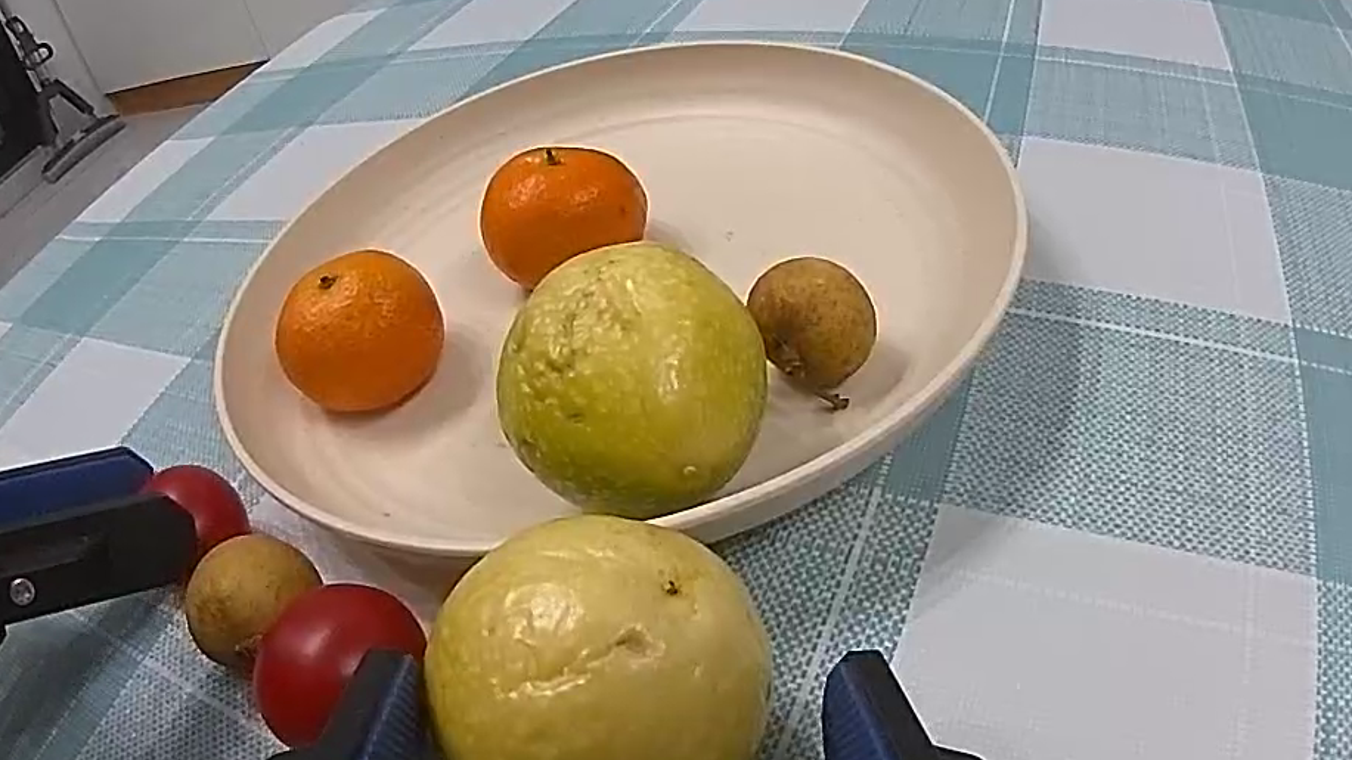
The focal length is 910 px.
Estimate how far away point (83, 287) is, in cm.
35.1
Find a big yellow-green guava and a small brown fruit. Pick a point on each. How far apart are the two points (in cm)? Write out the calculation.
Big yellow-green guava: at (598, 686), depth ≈ 10.7 cm
Small brown fruit: at (814, 315), depth ≈ 18.1 cm
Difference across the image ≈ 7.0 cm
Depth difference = 18.1 − 10.7 = 7.4 cm
Distance = √(difference across the image² + depth difference²) = √(7.0² + 7.4²) = 10.2 cm
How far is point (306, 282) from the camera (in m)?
0.211
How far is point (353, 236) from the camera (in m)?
0.269
